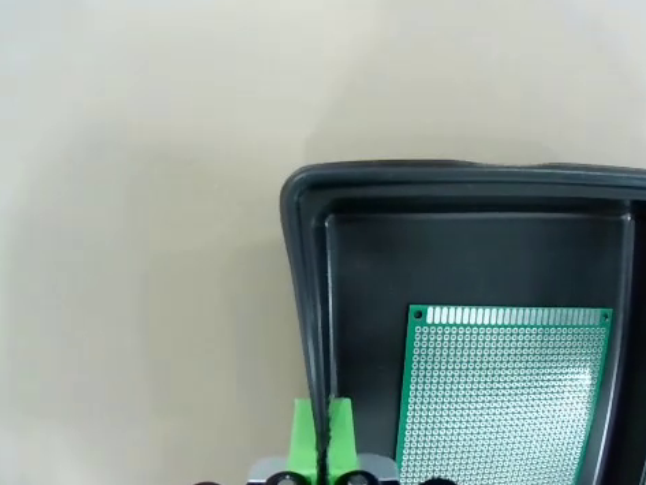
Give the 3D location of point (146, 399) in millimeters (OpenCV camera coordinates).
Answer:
(-63, 55, 162)

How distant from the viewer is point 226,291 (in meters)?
0.16

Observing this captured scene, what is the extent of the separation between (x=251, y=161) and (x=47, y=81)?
0.08 meters

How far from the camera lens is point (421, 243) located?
5.93 inches

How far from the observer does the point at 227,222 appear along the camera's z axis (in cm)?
15.7

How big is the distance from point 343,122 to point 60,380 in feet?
0.45

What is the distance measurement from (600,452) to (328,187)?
0.15 metres

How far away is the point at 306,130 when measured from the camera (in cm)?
15.5

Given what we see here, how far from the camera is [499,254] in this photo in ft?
0.49

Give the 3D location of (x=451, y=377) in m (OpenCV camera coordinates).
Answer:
(0.043, 0.045, 0.156)

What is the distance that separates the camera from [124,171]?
0.15m

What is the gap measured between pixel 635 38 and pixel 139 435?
243 millimetres

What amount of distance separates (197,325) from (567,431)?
0.476 feet

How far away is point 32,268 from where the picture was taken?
6.17 inches

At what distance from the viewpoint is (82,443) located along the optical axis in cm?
16.3

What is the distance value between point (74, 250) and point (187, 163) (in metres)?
0.05

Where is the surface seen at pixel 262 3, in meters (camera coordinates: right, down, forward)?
(-0.020, -0.080, 0.151)

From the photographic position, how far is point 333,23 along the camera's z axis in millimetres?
152
